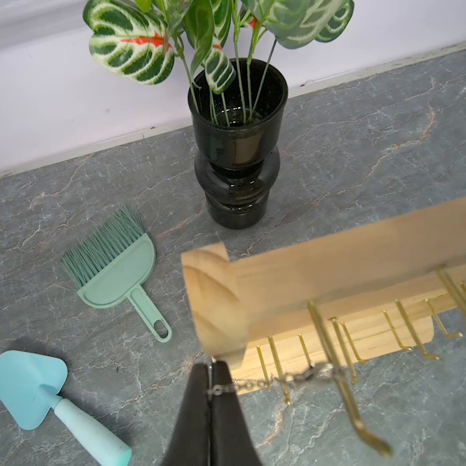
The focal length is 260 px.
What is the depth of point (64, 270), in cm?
38.1
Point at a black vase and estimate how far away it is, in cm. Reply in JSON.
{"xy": [237, 160], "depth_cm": 26.1}
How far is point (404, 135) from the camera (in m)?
0.419
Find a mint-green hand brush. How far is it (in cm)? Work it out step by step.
Pixel: (107, 266)
Endpoints: (94, 231), (159, 341)
Span in the image = sqrt((159 - 94)**2 + (341 - 231)**2) = 128 px
Real span ~ 18.4 cm
Depth = focal length * real span / span in the image = 260 * 18.4 / 128 = 37.4 cm
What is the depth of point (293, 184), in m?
0.405
